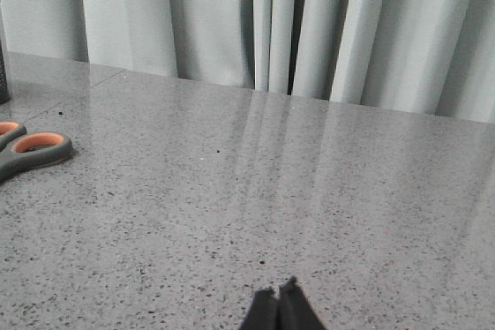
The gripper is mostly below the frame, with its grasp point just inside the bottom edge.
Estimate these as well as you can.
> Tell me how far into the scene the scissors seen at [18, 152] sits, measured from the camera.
about 13.1 inches
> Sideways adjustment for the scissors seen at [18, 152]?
7.8 inches to the left
